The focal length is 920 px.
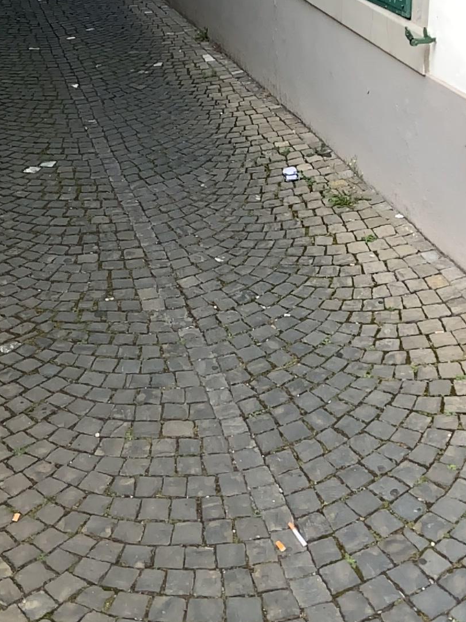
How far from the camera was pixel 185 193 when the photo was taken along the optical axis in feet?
13.9

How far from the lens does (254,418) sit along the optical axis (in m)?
2.78

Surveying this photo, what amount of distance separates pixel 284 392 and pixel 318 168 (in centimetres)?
173

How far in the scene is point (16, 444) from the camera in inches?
105

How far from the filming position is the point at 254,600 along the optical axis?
7.14 feet

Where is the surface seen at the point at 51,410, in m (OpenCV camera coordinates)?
(-0.54, 0.29, 2.80)

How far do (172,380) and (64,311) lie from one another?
0.60m

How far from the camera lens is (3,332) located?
320 centimetres

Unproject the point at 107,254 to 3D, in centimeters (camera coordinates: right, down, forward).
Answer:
(-51, -23, 375)

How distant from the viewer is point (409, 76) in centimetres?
349

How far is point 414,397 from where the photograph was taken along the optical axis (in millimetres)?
2771

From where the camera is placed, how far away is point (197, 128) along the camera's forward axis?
4921 millimetres

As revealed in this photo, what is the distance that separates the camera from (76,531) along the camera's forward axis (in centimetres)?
236

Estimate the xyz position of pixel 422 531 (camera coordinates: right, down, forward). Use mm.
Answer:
(470, 541, 2310)

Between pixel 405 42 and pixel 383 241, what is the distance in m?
0.78

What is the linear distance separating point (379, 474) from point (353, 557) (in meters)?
0.30
